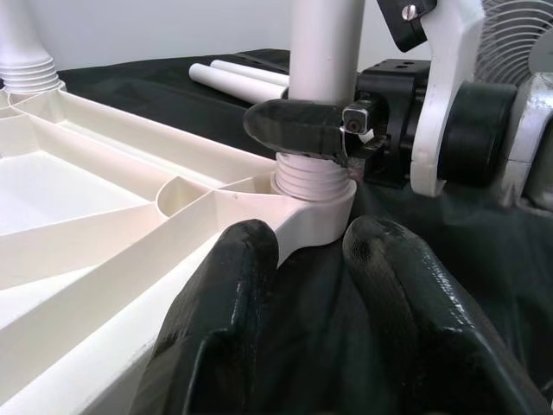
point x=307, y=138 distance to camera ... 167 mm
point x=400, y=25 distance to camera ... 143 mm
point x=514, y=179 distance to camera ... 140 mm
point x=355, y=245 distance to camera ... 88 mm
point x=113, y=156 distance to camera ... 246 mm
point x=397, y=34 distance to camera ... 146 mm
